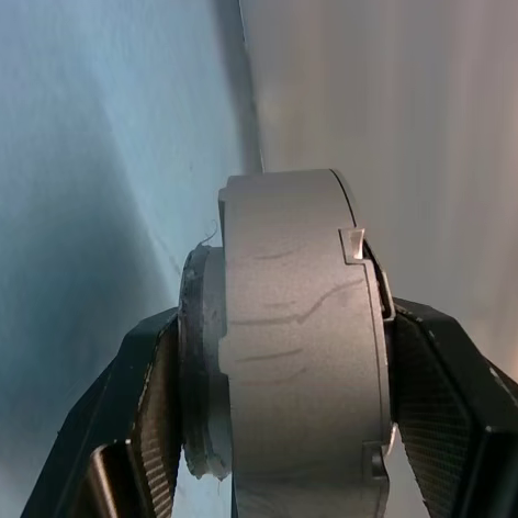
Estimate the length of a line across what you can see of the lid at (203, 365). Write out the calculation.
Real span ≈ 5.1 cm
Edge pixels: (198, 245), (208, 473)
Apparent span = √((208 − 198)² + (473 − 245)²) = 228 px
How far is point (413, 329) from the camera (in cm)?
7.9
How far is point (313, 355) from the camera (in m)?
0.075
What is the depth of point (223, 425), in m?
0.086
